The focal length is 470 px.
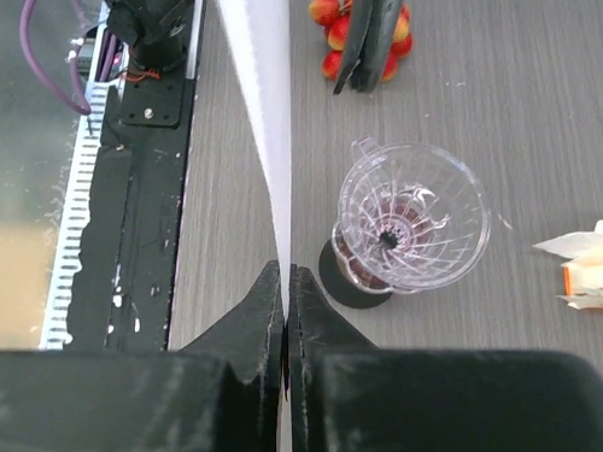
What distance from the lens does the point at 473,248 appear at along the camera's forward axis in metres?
0.325

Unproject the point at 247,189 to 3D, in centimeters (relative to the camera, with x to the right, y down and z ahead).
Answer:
(-6.2, -4.2, 54.2)

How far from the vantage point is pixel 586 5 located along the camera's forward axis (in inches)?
25.53

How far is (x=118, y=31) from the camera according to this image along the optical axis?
0.489m

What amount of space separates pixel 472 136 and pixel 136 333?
1.475 ft

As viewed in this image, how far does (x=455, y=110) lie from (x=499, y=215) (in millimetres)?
142

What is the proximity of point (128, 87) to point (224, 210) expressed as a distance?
0.635ft

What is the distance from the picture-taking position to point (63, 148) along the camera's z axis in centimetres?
54.1

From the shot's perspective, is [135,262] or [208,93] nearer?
[135,262]

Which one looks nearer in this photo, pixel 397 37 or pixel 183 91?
pixel 397 37

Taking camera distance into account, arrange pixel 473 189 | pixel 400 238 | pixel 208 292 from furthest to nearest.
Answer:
pixel 208 292
pixel 400 238
pixel 473 189

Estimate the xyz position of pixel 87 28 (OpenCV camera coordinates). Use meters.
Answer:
(-0.273, -0.253, 0.591)

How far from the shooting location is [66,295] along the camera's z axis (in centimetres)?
49.5

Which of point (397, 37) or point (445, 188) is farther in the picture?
point (397, 37)

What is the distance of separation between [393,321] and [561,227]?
0.765 feet

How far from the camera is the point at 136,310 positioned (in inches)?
19.56

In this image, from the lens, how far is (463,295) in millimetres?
524

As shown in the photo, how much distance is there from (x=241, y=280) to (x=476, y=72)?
0.399 m

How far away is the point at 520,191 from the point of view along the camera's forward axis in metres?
0.563

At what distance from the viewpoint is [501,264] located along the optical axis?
1.762ft

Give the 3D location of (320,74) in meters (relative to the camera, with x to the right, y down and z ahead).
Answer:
(0.023, -0.191, 0.590)

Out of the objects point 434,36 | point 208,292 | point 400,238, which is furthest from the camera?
point 434,36

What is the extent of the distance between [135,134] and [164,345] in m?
0.245
